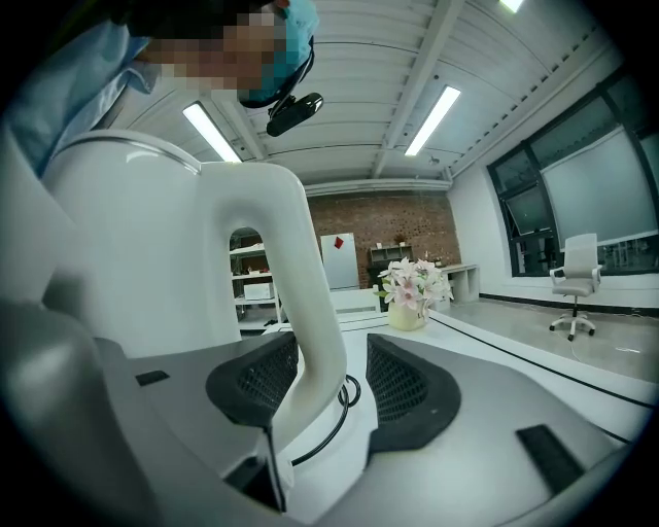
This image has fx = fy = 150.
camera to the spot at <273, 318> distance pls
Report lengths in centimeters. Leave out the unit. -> 252.2
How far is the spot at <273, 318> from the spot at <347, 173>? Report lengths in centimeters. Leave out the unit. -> 314.0
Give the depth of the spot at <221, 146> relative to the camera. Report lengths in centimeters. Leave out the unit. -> 134.8
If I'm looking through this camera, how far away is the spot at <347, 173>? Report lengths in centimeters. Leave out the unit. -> 297.7
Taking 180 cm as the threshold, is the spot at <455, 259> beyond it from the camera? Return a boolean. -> true
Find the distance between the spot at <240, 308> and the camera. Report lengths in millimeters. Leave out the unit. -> 2531
